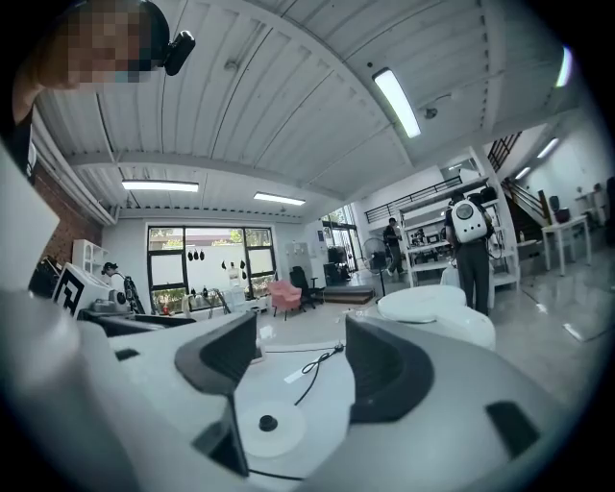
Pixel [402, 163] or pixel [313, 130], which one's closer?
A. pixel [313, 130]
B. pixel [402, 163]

A

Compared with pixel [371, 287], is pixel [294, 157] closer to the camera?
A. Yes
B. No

A

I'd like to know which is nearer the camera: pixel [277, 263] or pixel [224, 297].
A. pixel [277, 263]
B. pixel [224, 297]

B

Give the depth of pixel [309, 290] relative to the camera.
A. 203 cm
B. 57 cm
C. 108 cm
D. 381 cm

D

